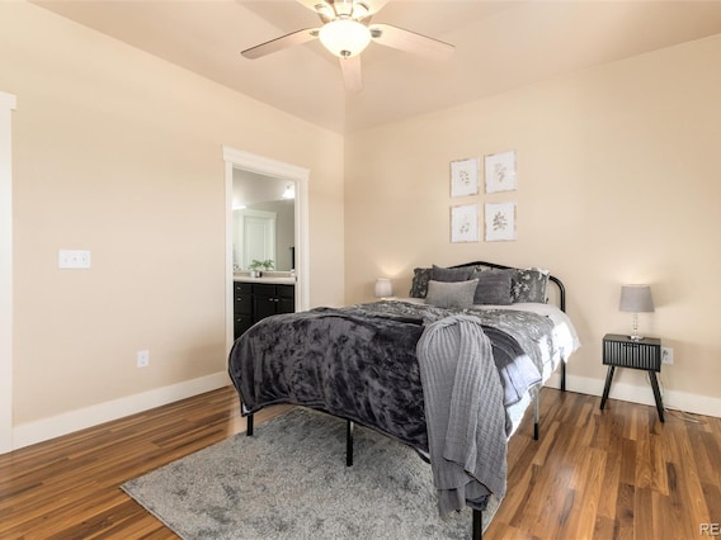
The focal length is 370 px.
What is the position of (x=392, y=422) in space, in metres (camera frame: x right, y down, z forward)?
(0.16, 0.73, 1.77)

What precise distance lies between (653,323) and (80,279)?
4398 mm

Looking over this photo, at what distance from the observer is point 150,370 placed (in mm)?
3116

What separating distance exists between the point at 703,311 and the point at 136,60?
4.81m

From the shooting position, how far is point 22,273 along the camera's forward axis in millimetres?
2500

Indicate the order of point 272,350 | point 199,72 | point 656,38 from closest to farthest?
point 272,350, point 656,38, point 199,72

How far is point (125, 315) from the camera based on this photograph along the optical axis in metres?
2.98

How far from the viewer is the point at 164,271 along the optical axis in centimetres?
321

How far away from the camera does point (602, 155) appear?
10.3 feet

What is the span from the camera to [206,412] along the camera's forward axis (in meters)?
2.98

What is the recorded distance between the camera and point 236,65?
331 cm

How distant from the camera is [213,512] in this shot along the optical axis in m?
1.75

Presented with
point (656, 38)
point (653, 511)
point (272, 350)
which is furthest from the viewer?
point (656, 38)

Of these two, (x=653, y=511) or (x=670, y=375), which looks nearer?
(x=653, y=511)

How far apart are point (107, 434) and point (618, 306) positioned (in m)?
4.01

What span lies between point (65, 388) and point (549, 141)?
4378 millimetres

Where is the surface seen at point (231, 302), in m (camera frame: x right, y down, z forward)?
(-1.26, 0.32, 3.72)

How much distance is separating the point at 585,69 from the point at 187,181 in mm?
3646

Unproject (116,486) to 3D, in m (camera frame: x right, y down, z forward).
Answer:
(-1.27, 1.13, 2.01)

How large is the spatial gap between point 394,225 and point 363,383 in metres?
2.91

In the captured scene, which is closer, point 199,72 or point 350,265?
point 199,72

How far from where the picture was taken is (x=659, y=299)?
2.92 metres
